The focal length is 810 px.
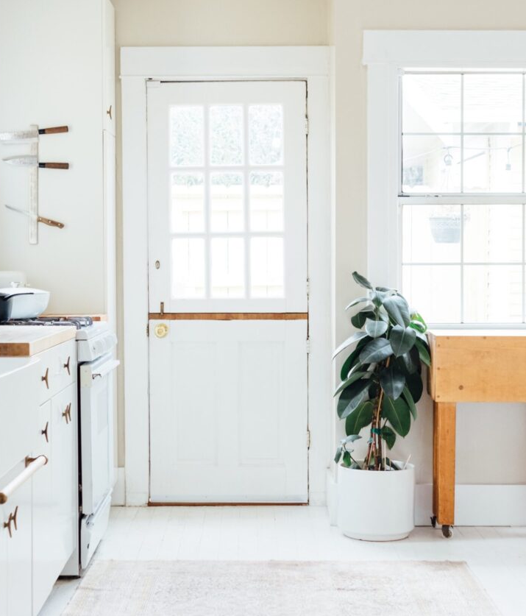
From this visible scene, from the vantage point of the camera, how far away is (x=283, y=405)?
13.3 feet

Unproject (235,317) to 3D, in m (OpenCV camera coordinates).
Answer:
(-0.14, 0.05, 4.04)

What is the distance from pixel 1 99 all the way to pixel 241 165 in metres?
1.17

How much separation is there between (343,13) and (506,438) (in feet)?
6.90

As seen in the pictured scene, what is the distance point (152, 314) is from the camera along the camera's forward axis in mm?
4056

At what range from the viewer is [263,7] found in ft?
13.2

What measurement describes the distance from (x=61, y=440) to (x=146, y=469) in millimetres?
1330

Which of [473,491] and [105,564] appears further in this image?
[473,491]

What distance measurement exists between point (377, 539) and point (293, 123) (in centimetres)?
201

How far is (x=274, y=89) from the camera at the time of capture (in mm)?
4027

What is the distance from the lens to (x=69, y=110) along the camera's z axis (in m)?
3.78

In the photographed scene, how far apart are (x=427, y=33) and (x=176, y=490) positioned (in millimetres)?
2494

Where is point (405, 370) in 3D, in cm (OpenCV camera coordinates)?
(61, 27, 349)

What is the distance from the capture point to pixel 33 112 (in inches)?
149

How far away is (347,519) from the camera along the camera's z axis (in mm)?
3582

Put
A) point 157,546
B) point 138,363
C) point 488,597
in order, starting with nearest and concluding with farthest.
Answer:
point 488,597, point 157,546, point 138,363

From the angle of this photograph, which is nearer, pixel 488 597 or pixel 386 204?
pixel 488 597

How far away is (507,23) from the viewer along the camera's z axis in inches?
150

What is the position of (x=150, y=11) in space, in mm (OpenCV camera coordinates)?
(-554, -1459, 3999)

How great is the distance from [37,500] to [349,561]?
1412mm

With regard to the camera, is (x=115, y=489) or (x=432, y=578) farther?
(x=115, y=489)

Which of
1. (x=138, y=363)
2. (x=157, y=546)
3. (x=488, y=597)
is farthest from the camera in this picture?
(x=138, y=363)

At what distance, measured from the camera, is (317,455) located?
4.07 meters
